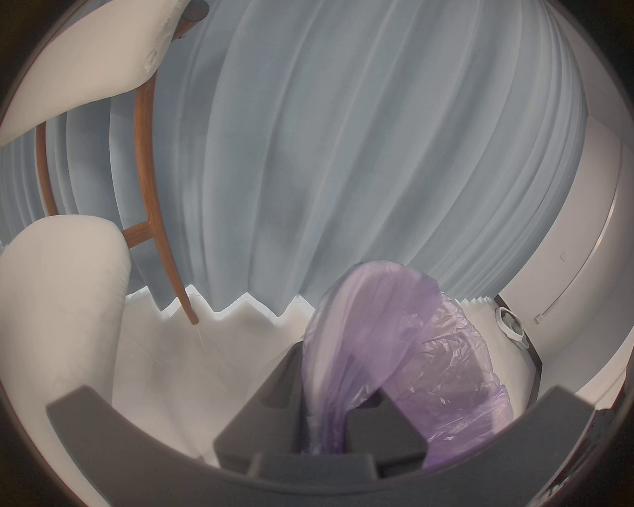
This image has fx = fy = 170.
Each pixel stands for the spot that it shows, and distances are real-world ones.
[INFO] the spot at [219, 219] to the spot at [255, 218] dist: 10.3 centimeters
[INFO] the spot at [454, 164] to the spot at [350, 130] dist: 31.1 centimeters
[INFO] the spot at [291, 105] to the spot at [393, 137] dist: 20.8 centimeters
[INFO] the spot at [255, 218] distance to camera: 41.2 centimeters
